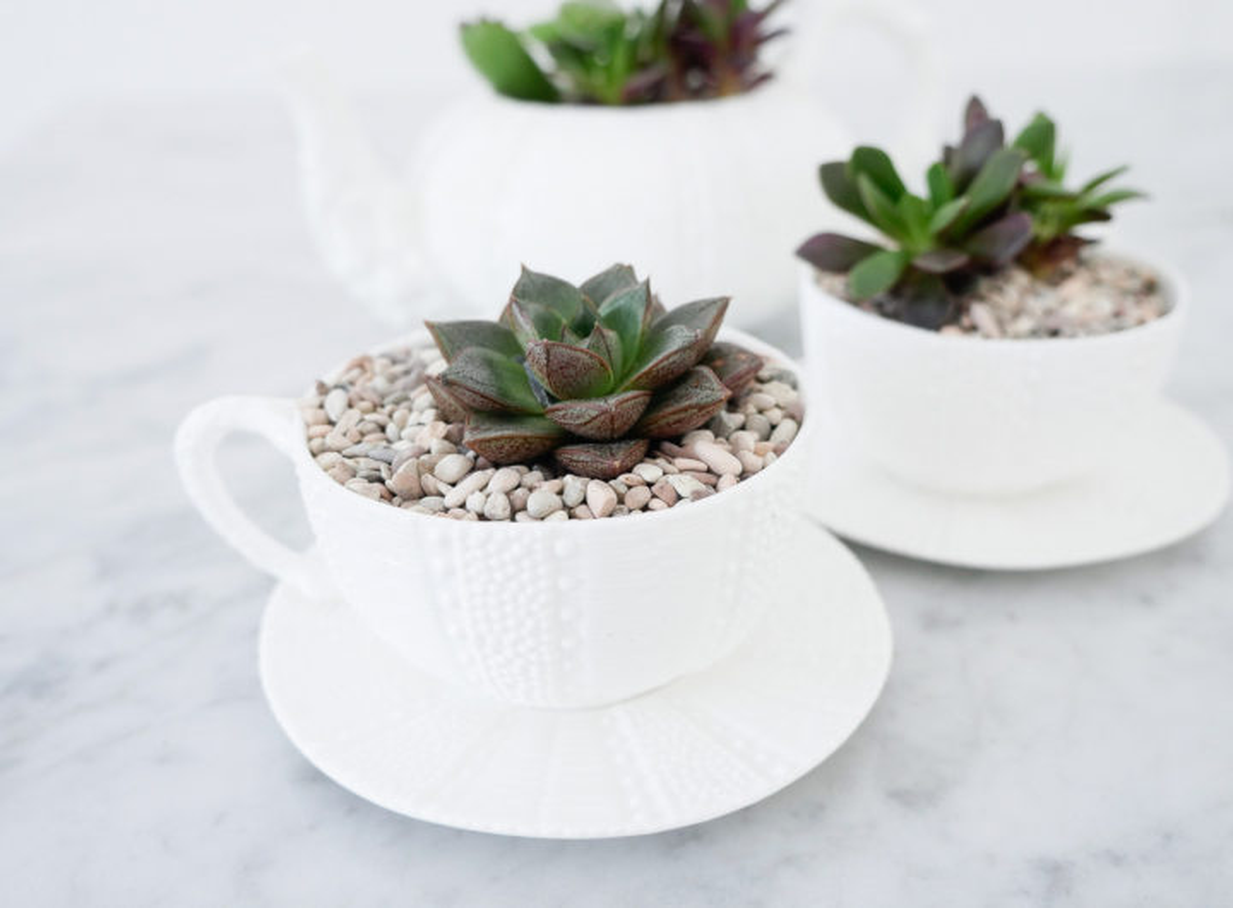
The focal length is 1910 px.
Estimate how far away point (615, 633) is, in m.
0.381
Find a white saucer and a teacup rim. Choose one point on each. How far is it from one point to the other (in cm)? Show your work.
White saucer: at (589, 747), depth: about 39.6 cm
Teacup rim: at (555, 528), depth: about 36.7 cm
Difference across the image: about 4.7 cm
Depth difference = 39.6 - 36.7 = 2.9 cm
Distance = sqrt(difference across the image^2 + depth difference^2) = sqrt(4.7^2 + 2.9^2) = 5.5 cm
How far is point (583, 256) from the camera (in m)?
0.549
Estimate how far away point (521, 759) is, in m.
0.393
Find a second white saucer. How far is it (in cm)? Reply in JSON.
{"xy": [1042, 518], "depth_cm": 48.3}
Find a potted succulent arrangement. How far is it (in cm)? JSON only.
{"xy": [536, 487], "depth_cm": 38.7}
